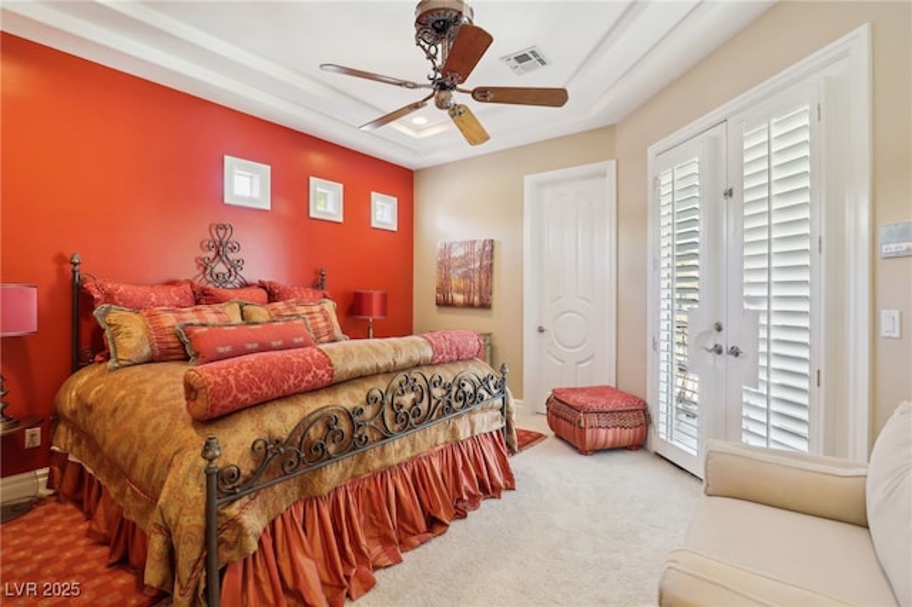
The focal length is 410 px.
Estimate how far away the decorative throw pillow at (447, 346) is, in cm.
252.9
